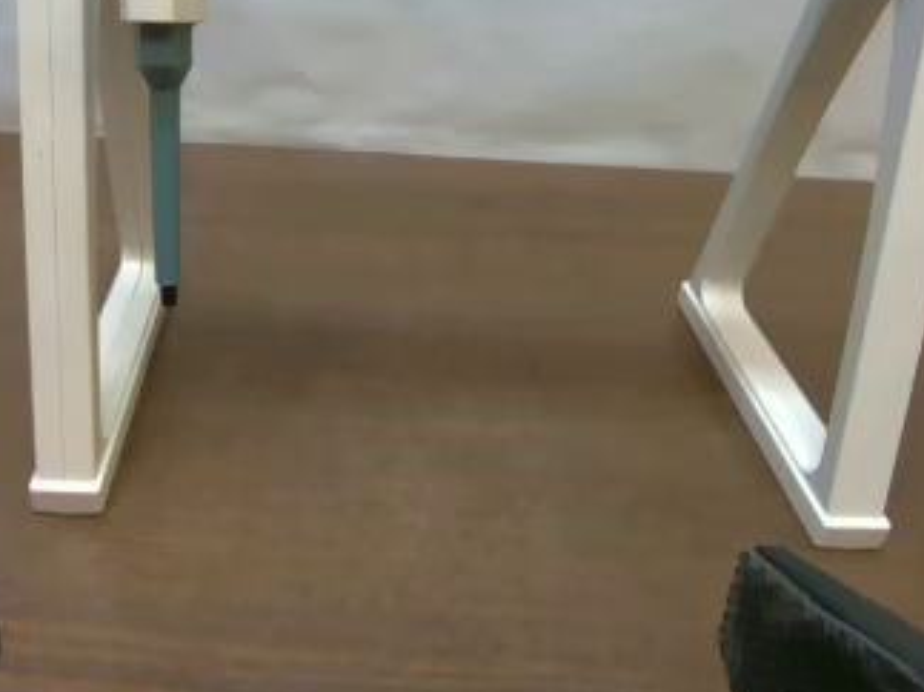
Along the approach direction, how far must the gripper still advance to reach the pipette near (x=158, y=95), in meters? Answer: 0.203 m.
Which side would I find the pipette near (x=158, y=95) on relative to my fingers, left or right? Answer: Left.
